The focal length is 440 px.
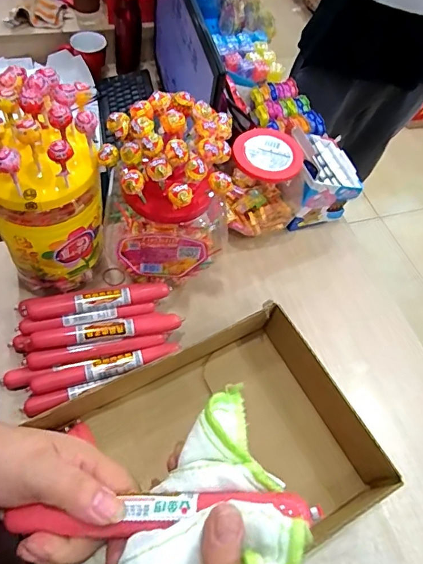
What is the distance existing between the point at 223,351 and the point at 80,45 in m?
0.82

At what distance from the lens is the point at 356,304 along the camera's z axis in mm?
731

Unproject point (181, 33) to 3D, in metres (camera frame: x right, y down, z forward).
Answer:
(-0.054, -0.442, 0.728)

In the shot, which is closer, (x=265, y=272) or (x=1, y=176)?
(x=1, y=176)

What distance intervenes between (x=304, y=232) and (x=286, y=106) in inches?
9.48

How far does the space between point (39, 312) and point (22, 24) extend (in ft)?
2.71

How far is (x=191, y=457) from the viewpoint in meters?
0.29

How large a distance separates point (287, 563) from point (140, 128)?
384 mm

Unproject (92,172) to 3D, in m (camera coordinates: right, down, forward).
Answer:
(-0.136, -0.126, 0.480)

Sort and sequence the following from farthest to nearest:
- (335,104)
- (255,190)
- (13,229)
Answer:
(335,104), (255,190), (13,229)

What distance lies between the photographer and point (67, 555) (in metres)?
0.29

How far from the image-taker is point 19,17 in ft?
3.19

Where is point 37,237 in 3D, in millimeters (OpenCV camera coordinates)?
(-208, -54, 505)

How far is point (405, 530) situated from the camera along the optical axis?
580 millimetres

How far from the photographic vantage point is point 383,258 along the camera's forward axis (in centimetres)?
192.0

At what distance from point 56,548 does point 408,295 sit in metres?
1.80

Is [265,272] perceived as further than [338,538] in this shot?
Yes

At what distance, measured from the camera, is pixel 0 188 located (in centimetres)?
44.4

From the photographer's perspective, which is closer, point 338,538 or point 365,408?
point 338,538

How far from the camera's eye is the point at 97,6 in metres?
1.03

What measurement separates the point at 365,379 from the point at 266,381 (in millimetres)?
155

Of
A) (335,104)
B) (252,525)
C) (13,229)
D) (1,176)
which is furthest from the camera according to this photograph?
(335,104)

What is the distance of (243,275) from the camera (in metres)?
0.72
